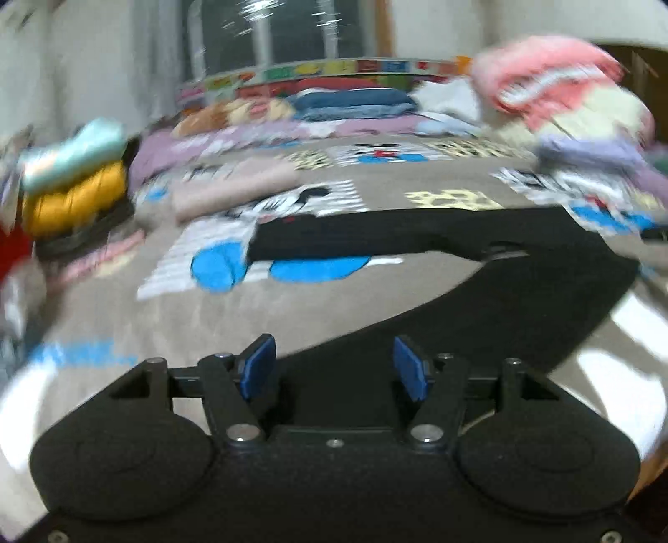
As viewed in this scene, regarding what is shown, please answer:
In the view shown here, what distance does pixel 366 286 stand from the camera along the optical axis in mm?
283

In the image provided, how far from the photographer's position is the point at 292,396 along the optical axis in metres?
0.18

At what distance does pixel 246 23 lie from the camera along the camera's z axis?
131.5 cm

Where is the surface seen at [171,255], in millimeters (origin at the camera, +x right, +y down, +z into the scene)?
(-224, -18, 383)

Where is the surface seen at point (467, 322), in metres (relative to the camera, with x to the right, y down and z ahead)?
(0.101, 0.040, 0.219)

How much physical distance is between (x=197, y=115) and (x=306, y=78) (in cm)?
64.2

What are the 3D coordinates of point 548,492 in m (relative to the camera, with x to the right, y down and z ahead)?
(0.038, 0.040, 0.035)

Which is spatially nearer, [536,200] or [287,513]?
[287,513]

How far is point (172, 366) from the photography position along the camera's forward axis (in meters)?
0.21

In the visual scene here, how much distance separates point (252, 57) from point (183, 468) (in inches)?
75.83

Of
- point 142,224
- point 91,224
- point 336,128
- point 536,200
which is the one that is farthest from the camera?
point 336,128

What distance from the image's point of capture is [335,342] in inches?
8.40

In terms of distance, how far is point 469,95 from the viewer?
1.19m

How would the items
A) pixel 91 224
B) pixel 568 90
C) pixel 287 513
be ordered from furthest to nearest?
1. pixel 568 90
2. pixel 91 224
3. pixel 287 513

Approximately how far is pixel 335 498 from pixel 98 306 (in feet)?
1.22

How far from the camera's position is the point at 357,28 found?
142.6cm

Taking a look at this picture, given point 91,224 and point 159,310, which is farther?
point 91,224

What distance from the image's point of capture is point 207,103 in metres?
1.47

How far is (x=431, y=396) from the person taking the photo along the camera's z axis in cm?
7.4

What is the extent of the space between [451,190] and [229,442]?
1.781 ft

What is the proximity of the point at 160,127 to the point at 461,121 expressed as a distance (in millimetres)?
1575

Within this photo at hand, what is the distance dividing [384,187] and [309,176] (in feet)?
0.62

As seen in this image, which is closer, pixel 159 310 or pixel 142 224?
pixel 159 310
